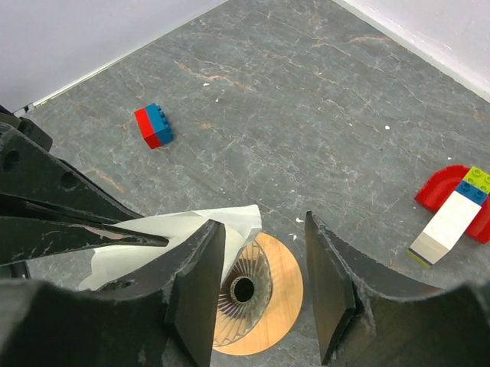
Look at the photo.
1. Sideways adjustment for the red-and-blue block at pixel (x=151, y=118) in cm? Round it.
19 cm left
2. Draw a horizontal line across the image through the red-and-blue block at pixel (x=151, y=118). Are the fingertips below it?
yes
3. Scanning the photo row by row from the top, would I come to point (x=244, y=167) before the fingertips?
yes
